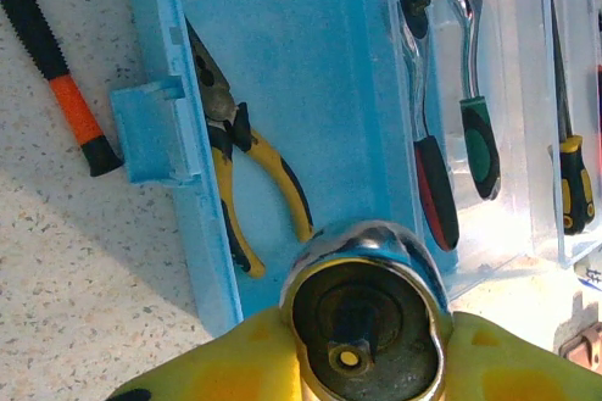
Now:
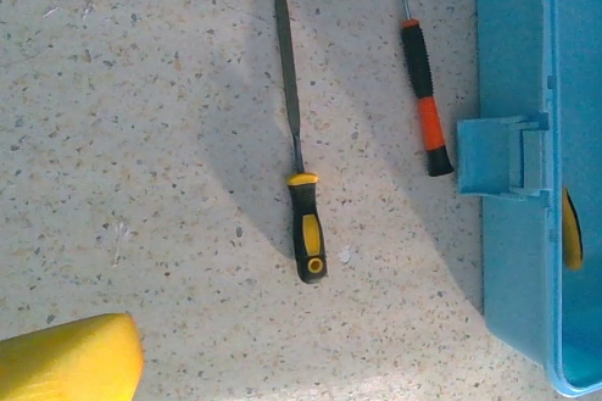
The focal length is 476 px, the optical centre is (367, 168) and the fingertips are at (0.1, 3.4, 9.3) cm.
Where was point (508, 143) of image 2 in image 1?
[157, 117]
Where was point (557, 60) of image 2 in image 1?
[180, 8]
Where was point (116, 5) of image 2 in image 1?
out of view
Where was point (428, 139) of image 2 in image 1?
[77, 130]
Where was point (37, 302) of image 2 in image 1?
out of view
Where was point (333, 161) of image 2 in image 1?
out of view
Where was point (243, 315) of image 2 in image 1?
out of view
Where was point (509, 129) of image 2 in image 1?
[154, 100]
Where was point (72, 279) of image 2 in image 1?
out of view
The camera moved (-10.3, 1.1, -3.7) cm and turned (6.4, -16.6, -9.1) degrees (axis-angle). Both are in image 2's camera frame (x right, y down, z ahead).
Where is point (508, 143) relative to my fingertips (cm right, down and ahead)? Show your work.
In image 1: (157, 117)
Lens distortion: small
Corrected for the turn = (157, 117) rotated by (-6.4, 16.6, 9.1) degrees = (313, 153)
Disparity in x = 313 - 508 = -195 px
Pixels from centre = 313 - 367 = -54 px
Depth = (focal length × move right - pixels from centre × move ahead) / disparity = (476 × (-10.3) - (-54) × (-3.7)) / (-195) = (-4902.8 - 199.8) / (-195) = -5102.6 / (-195) = 26.2 cm
Right of the camera = (x - centre x) × depth / focal length = (508 - 367) × 26.2 / 476 = 7.8 cm
Down from the camera = (y - centre y) × depth / focal length = (143 - 168) × 26.2 / 476 = -1.4 cm
From the fingertips = (right, down, depth) - fingertips = (7.8, -1.4, 26.2) - (0.1, 3.4, 9.3) = (7.7, -4.8, 16.9) cm
Between the fingers? no
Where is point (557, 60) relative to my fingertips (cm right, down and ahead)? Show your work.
In image 1: (180, 8)
Lens distortion: small
Corrected for the turn = (180, 8) rotated by (-6.4, 16.6, 9.1) degrees = (350, 58)
Disparity in x = 350 - 557 = -207 px
Pixels from centre = 350 - 367 = -17 px
Depth = (focal length × move right - pixels from centre × move ahead) / disparity = (476 × (-10.3) - (-17) × (-3.7)) / (-207) = (-4902.8 - 62.9) / (-207) = -4965.7 / (-207) = 24.0 cm
Right of the camera = (x - centre x) × depth / focal length = (557 - 367) × 24.0 / 476 = 9.6 cm
Down from the camera = (y - centre y) × depth / focal length = (60 - 168) × 24.0 / 476 = -5.4 cm
From the fingertips = (right, down, depth) - fingertips = (9.6, -5.4, 24.0) - (0.1, 3.4, 9.3) = (9.5, -8.8, 14.7) cm
Between the fingers? no
